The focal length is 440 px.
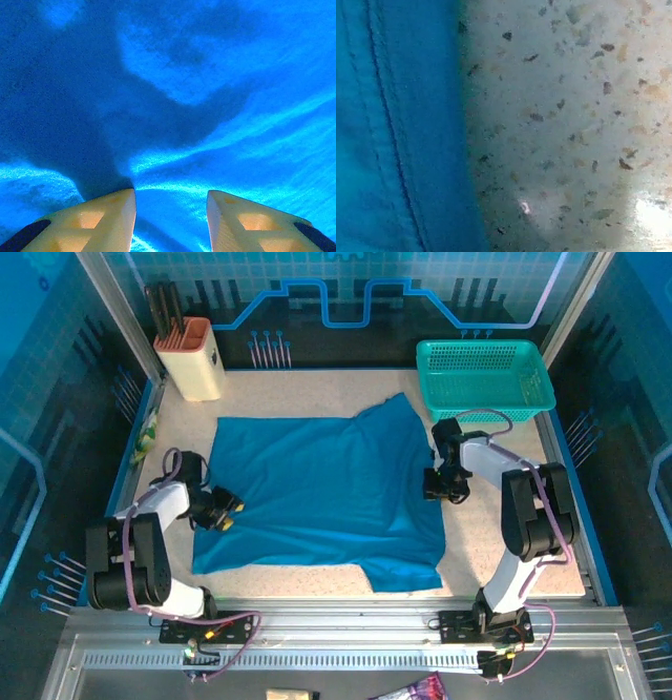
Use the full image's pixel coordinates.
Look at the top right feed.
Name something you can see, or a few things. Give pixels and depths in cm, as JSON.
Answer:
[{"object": "stitched hem", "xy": [417, 139], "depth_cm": 8.7}]

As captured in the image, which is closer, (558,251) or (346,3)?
(346,3)

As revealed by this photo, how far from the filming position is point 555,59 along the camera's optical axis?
0.085m

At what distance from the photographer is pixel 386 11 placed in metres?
0.078

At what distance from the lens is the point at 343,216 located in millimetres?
98

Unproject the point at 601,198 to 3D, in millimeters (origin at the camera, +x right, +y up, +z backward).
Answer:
(21, -16, -96)

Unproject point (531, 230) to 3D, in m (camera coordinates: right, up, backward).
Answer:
(0.006, -0.024, -0.100)

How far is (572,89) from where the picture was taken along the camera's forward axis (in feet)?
0.286

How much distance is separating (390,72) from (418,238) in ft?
0.122

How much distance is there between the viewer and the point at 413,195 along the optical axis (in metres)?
0.090

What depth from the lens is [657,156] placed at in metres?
0.092

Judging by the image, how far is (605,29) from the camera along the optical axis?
8.3 centimetres

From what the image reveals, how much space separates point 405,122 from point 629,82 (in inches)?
1.74

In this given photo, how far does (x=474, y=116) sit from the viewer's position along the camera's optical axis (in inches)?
3.57
